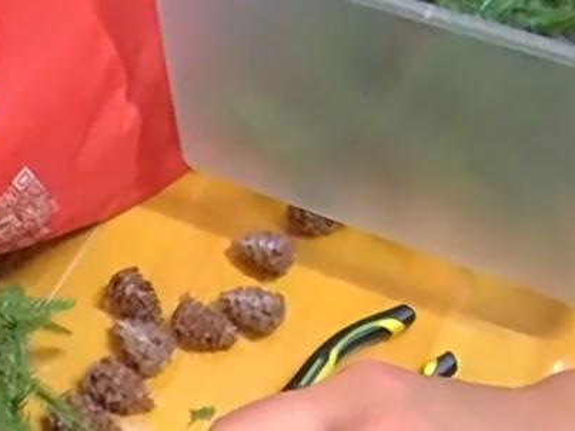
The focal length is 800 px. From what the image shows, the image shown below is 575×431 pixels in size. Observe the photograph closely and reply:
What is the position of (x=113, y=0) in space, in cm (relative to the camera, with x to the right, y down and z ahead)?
(-9.0, -11.1, 41.1)

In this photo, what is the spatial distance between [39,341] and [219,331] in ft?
0.322

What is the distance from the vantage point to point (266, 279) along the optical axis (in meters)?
0.450

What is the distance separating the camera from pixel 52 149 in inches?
14.75

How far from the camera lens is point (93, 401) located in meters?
0.394

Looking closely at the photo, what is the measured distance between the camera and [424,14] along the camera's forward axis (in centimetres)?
31.8

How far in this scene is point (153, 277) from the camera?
0.469 metres

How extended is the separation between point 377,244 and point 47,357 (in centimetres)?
18.7

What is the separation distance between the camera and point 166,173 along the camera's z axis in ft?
1.502

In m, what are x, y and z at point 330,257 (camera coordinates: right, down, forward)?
(0.024, 0.024, 0.453)

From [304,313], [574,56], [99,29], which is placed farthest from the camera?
[304,313]

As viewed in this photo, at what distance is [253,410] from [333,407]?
0.074 ft

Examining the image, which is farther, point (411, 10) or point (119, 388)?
point (119, 388)

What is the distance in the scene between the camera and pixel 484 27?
1.019ft

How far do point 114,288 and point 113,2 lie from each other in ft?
0.497

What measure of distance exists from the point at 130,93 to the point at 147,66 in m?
0.018

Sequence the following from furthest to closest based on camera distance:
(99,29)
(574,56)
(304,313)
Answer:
(304,313) → (99,29) → (574,56)

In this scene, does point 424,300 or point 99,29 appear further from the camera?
point 424,300

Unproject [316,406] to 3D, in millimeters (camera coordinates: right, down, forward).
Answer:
(8, 52, 218)

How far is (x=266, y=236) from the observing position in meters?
0.444

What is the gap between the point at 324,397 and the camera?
0.219 meters

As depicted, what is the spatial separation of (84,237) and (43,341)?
71mm

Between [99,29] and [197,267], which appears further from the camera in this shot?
[197,267]
